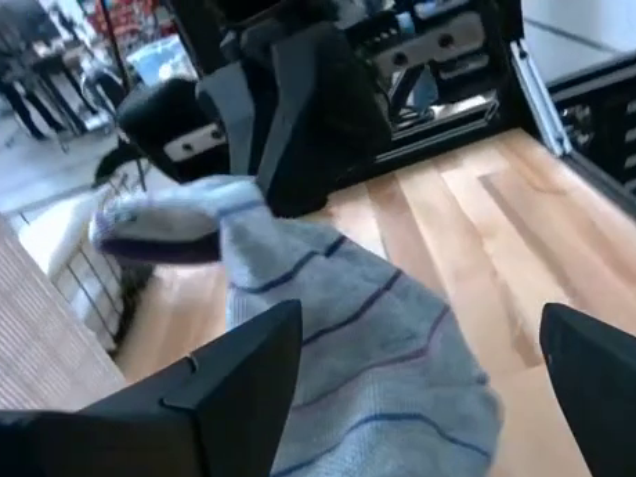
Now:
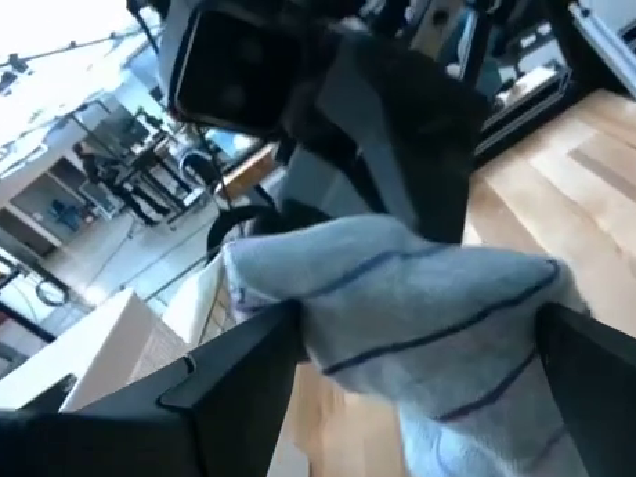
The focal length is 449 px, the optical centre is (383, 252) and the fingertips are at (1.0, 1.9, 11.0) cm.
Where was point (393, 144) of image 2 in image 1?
[296, 125]
